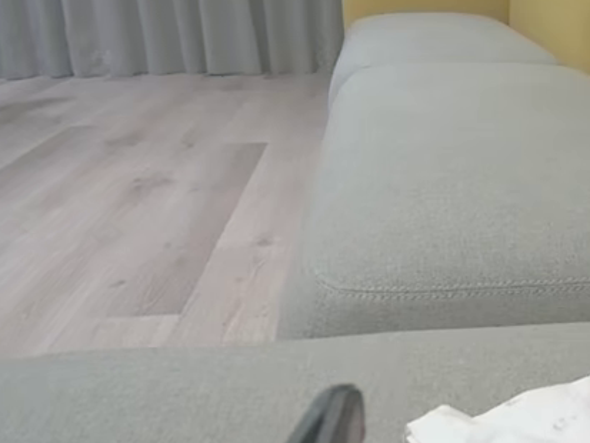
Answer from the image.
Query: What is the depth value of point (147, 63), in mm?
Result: around 3905mm
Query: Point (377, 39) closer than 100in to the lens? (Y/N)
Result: Y
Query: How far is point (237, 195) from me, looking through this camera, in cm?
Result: around 198.7cm
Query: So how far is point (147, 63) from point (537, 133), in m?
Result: around 3.246m
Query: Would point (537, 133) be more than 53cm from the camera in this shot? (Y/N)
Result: Y
